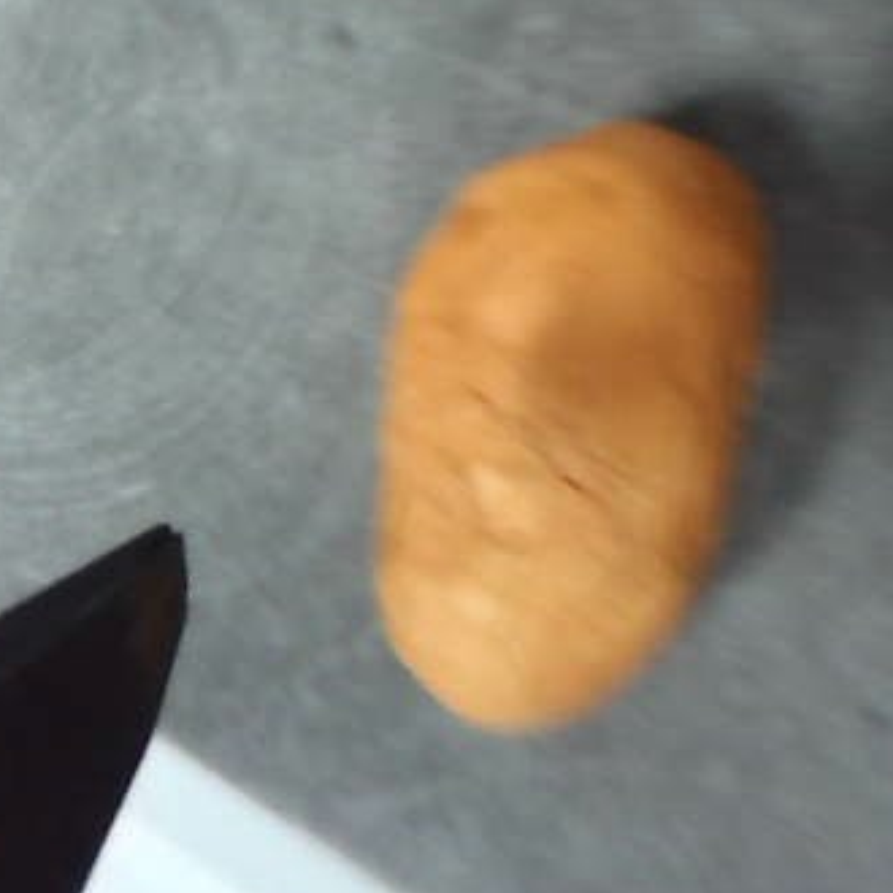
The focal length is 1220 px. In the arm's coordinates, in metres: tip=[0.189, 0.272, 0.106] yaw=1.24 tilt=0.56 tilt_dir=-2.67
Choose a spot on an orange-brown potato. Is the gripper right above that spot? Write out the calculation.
Orange-brown potato: at (564, 415)
Where the gripper would land: (735, 490)
Error right in the image ≈ -0.019 m
Error up in the image ≈ 0.010 m
Image right, in the arm's axes = (cos(yaw), sin(yaw)) = (cos(1.24), sin(1.24)) = (0.325, 0.946)
Image up, in the arm's axes = (-sin(yaw), cos(yaw)) = (-0.946, 0.325)
Move = error right × image right + error up × image up = -0.019 × (0.325, 0.946) + 0.010 × (-0.946, 0.325) = (-0.016, -0.015) m
Goal = tip + move = (0.189, 0.272) + (-0.016, -0.015) = (0.173, 0.257) m
Length of the move = √((-0.016)² + (-0.015)²) = 0.022 m
Lined up (within 0.02 m)? 0.022 ≥ 0.02, so no
